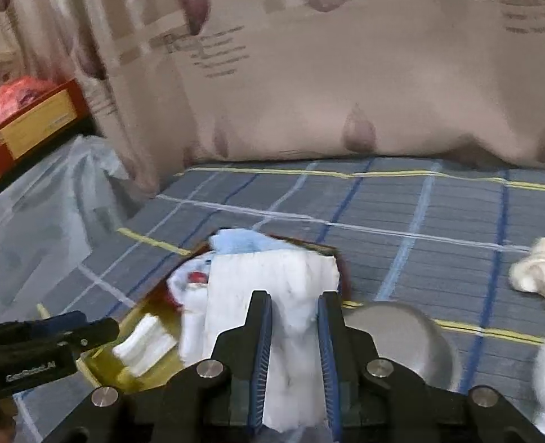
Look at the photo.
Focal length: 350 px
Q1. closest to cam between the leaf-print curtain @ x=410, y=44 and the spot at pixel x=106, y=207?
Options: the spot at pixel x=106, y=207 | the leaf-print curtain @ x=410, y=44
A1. the leaf-print curtain @ x=410, y=44

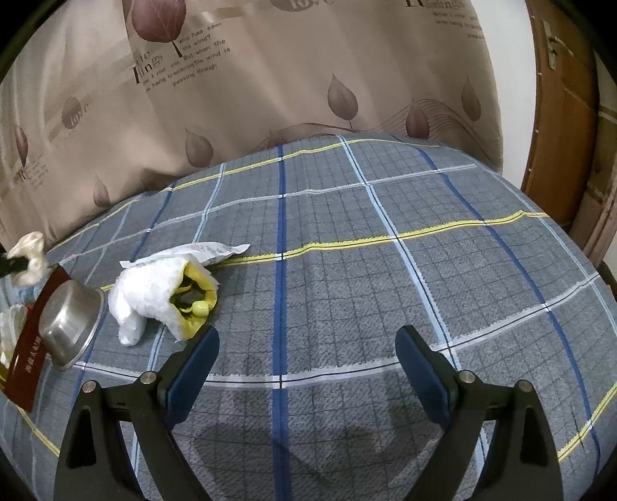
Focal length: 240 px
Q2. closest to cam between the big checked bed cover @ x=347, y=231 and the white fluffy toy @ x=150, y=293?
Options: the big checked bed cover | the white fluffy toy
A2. the white fluffy toy

